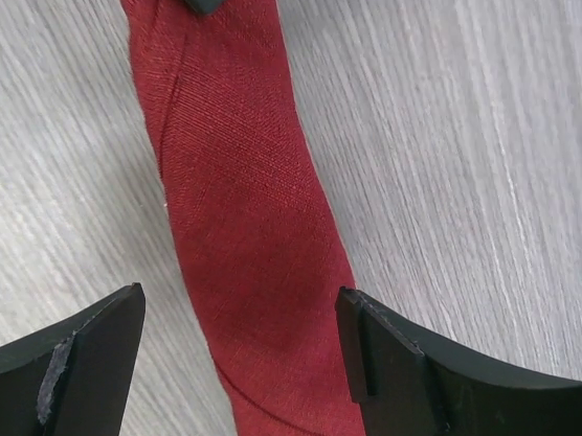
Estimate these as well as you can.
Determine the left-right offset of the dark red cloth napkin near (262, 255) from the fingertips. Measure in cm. right by 0.8 centimeters
